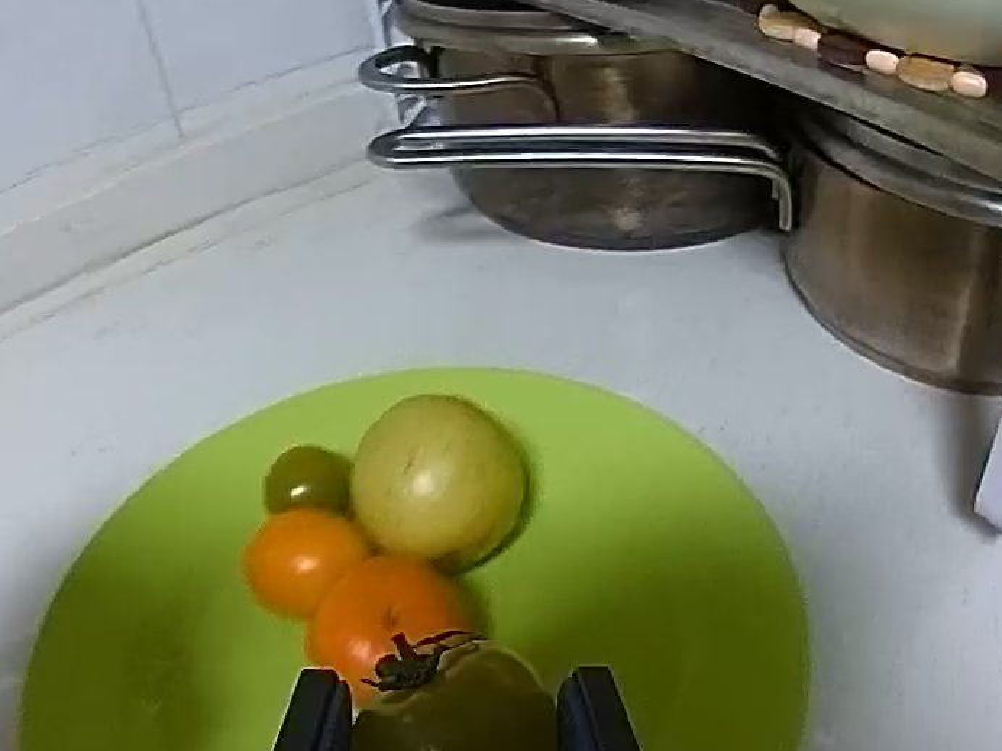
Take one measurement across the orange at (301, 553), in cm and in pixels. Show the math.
True span ≈ 3.3 cm
Edge pixels: (258, 599), (338, 515)
Apparent span = sqrt((338 - 258)^2 + (599 - 515)^2) = 116 px
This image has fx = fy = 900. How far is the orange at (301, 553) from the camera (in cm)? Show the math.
Distance from the camera = focal length * true span / apparent span = 900 * 3.3 / 116 = 25.6 cm
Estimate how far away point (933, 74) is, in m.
0.199
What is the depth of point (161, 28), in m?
0.423
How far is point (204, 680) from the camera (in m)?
0.248
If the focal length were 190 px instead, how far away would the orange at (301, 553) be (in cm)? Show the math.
Distance from the camera = focal length * true span / apparent span = 190 * 3.3 / 116 = 5.4 cm
